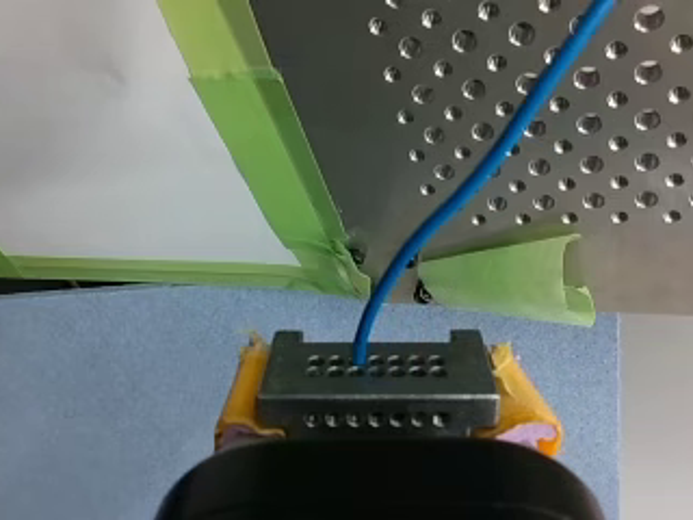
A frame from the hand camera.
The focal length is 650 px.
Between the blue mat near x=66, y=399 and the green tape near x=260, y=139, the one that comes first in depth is the green tape.
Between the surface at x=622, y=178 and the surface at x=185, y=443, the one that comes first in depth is the surface at x=622, y=178.
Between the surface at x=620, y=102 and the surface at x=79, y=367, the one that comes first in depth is the surface at x=620, y=102.
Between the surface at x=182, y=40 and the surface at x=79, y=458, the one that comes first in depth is the surface at x=182, y=40.
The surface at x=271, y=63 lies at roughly 10.7 inches from the camera.
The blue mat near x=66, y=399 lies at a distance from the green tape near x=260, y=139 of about 13.8 inches.
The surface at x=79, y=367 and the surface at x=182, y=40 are 13.1 inches apart.
